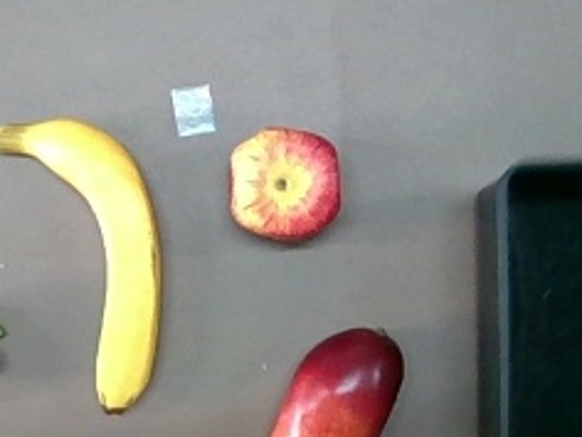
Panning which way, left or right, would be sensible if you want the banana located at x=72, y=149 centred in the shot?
left

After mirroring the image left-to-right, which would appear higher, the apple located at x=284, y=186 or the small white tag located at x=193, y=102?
the small white tag

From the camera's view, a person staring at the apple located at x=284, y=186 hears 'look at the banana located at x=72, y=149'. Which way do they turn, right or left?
left

